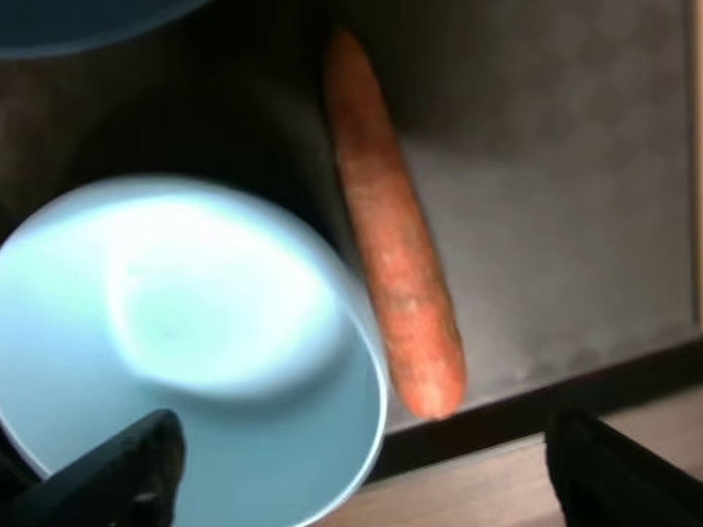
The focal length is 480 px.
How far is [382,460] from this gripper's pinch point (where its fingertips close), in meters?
0.12

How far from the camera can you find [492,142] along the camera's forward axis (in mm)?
159

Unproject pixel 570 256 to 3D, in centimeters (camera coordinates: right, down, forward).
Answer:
(8.2, -0.2, 17.4)

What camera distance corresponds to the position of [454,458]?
7.46 inches

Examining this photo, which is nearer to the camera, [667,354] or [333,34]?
[333,34]

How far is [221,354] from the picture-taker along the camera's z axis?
178 mm

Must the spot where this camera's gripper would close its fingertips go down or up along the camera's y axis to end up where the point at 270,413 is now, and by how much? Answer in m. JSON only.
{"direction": "down", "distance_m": 0.020}

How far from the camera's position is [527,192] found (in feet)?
0.54

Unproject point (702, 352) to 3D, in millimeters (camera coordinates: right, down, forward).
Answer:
(140, 35, 184)

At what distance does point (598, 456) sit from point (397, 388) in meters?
0.10

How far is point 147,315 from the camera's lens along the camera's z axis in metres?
0.17

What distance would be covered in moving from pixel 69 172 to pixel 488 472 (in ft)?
0.69

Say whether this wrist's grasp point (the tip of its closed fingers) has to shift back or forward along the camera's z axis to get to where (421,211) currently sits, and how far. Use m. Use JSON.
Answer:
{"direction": "forward", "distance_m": 0.057}

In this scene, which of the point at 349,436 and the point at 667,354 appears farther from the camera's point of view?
the point at 667,354

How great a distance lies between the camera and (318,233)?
0.17 meters

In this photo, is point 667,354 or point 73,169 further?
point 667,354

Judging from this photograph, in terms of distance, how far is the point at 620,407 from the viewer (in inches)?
7.16

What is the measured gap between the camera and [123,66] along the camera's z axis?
0.15 meters

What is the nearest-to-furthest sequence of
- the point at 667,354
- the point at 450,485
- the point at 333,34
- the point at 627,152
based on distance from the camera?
the point at 333,34
the point at 627,152
the point at 667,354
the point at 450,485

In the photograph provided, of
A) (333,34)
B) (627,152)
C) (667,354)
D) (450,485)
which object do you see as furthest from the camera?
(450,485)

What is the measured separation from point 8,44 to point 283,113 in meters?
0.07

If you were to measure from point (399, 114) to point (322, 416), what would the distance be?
104 mm

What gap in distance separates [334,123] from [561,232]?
0.09 metres

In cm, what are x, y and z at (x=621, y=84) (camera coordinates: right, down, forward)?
(8.8, -5.9, 15.2)

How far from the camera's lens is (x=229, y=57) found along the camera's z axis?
151 millimetres

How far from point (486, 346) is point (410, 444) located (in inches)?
2.09

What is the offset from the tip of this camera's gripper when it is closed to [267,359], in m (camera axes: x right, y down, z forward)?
(-0.033, 0.002, 0.081)
